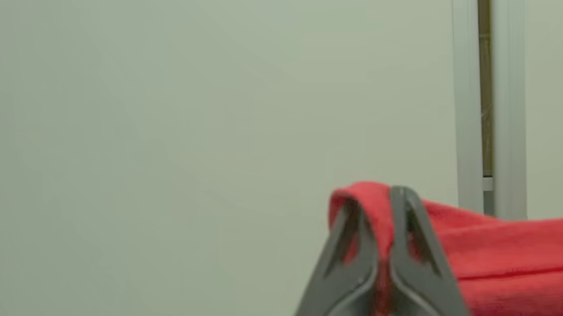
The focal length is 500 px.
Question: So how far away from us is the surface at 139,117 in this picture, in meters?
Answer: About 0.563m.

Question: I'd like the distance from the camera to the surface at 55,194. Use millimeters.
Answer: About 566mm.

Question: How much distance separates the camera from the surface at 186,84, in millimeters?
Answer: About 560mm.

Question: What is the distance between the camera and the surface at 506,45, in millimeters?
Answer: About 540mm.

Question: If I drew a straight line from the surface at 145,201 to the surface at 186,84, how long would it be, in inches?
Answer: About 5.3in.

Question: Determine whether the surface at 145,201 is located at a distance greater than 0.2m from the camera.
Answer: Yes.

